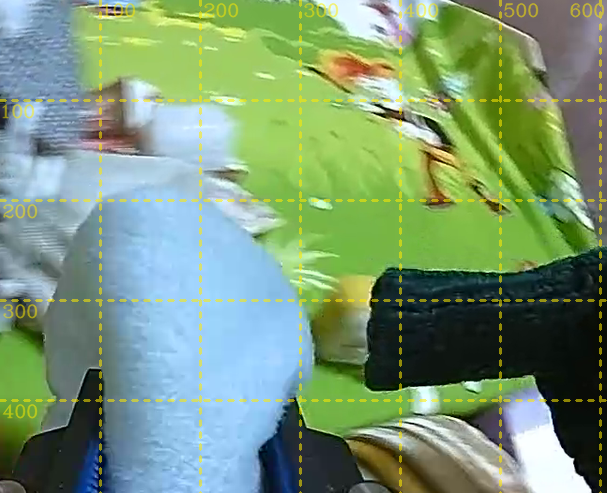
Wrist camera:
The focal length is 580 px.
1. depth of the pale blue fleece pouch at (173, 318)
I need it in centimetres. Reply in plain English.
Looks like 8.9 centimeters.
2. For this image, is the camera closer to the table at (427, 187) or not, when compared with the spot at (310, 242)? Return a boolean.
False
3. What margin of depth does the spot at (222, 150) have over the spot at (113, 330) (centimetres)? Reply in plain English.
Estimated 23.4 centimeters.
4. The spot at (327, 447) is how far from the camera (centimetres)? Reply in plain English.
It's 9.3 centimeters away.
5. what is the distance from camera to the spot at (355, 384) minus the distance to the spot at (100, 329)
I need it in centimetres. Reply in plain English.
Roughly 22.4 centimeters farther from the camera.
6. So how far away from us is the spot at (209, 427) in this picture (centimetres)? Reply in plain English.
That's 8.4 centimeters.
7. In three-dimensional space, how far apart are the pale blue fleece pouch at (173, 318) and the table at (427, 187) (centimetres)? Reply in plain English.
I'd say 43.9 centimeters.
